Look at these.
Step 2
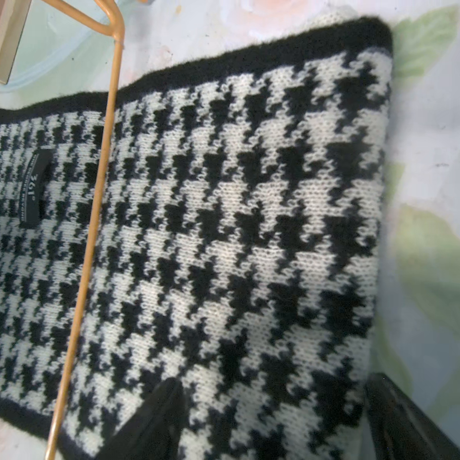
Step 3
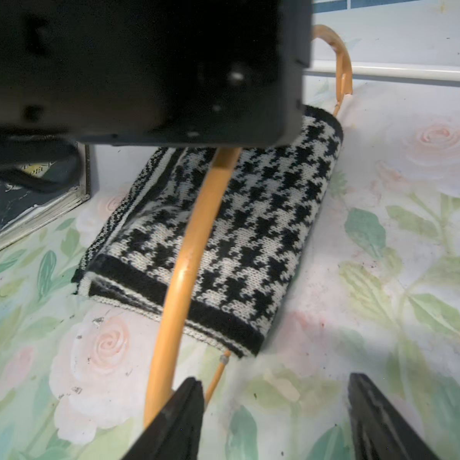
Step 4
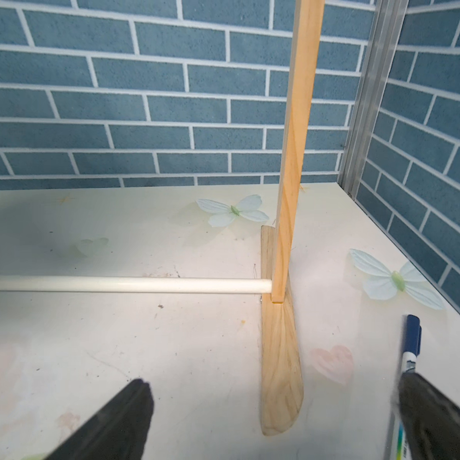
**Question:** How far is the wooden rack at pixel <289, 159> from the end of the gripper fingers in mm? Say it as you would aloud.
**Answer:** One hundred thirty millimetres

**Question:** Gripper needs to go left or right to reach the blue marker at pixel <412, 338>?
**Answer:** Right

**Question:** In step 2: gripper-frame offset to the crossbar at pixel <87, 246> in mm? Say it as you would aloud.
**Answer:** One hundred thirteen millimetres to the left, then twelve millimetres up, then seventy-eight millimetres forward

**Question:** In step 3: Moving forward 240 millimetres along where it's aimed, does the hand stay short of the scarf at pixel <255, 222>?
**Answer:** No

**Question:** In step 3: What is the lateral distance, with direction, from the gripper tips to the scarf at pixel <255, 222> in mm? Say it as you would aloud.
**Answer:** Twelve millimetres to the left

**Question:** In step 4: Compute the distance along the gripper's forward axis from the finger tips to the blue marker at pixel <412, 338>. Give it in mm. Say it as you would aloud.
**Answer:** One hundred fifteen millimetres

